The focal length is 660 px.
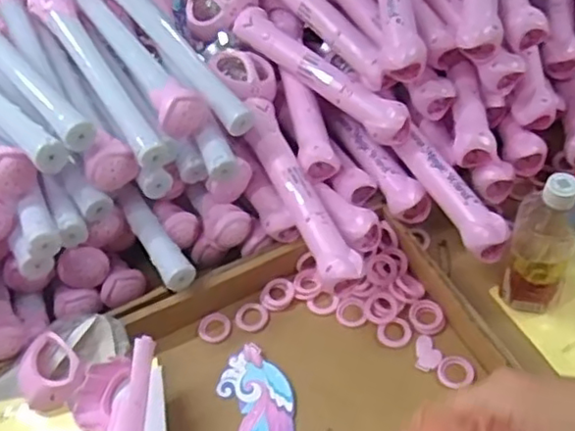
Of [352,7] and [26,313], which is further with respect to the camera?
[352,7]

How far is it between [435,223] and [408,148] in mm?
112

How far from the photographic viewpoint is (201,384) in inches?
28.32

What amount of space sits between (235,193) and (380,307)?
0.210m

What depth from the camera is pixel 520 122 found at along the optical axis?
0.777 meters

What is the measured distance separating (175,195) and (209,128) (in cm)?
9.9

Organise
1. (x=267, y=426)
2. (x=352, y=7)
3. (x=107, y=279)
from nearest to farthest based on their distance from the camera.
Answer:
(x=267, y=426) < (x=107, y=279) < (x=352, y=7)

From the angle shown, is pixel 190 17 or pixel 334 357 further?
pixel 190 17

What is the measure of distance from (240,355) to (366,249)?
18.4 cm

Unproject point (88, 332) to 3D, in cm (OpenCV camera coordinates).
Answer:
(-21.0, 12.4, 69.4)

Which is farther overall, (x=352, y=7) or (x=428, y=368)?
(x=352, y=7)

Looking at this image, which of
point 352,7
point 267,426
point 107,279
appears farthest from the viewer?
point 352,7

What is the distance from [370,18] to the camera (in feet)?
2.659

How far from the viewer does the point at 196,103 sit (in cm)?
69.1

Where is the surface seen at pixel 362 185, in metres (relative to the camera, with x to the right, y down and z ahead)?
(0.088, -0.035, 0.769)

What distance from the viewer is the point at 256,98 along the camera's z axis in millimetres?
771

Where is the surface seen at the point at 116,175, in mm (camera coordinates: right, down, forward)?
(-178, -41, 687)

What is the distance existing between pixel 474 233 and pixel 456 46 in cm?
21.9

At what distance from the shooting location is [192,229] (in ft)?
2.493

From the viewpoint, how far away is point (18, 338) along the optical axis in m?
0.693

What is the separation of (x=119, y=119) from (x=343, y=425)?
39.8 centimetres

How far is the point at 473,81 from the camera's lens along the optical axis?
77.2 cm

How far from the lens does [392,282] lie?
76.3cm
